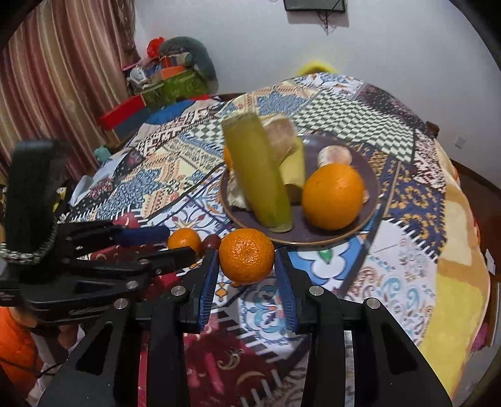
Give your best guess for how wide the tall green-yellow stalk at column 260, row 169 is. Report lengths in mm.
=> Around 41 millimetres.
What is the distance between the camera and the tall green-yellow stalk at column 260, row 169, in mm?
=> Around 159 millimetres.
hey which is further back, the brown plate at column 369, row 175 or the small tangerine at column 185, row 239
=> The brown plate.
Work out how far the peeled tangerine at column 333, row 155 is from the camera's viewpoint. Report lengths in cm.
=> Around 22.6 centimetres.
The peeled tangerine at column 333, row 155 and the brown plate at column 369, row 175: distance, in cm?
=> Around 5.4 centimetres.
